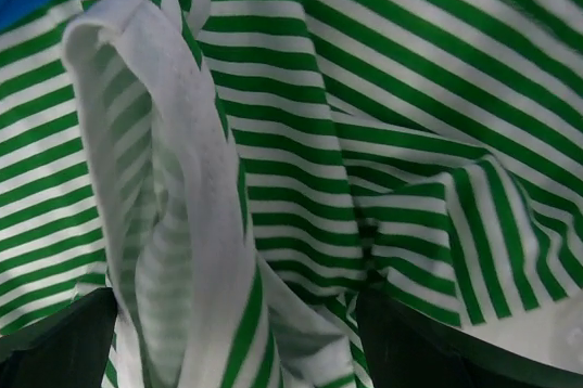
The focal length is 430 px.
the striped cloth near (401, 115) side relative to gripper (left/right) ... right
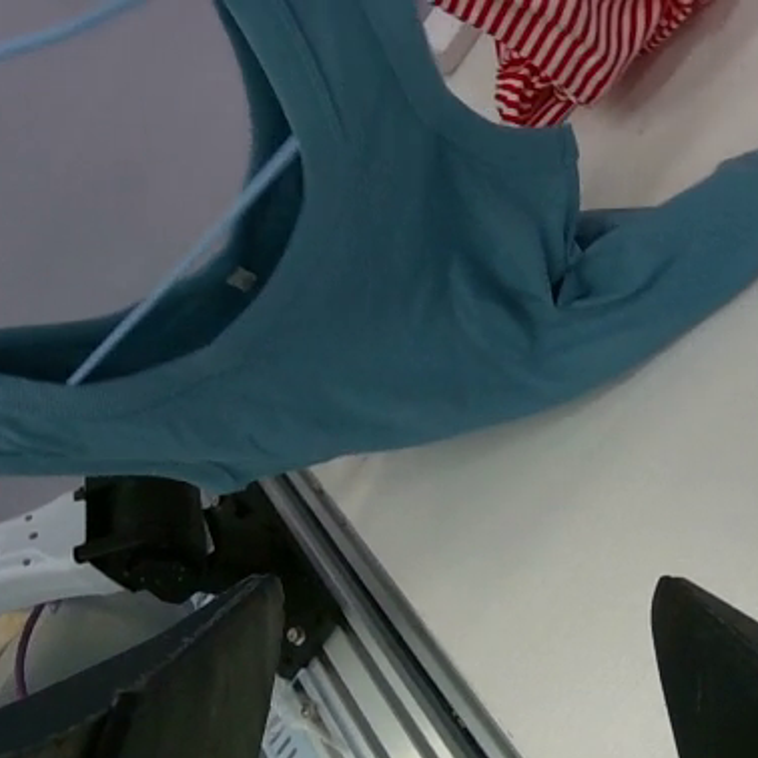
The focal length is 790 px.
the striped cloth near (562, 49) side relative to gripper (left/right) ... right
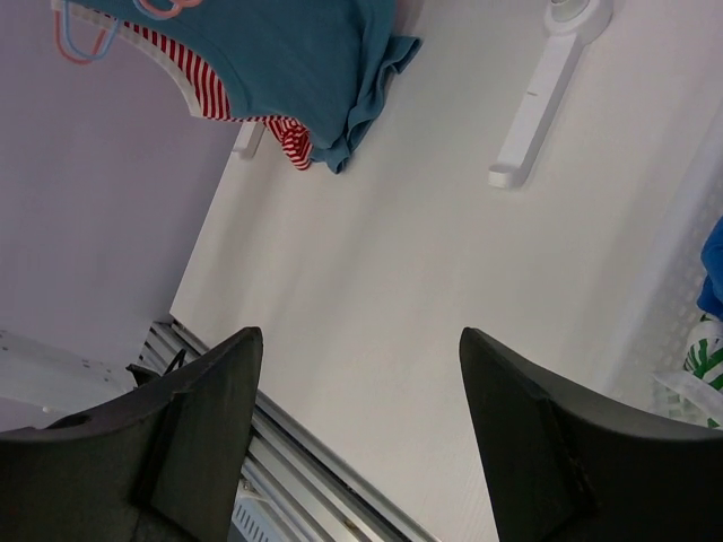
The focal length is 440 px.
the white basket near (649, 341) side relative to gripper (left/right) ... right
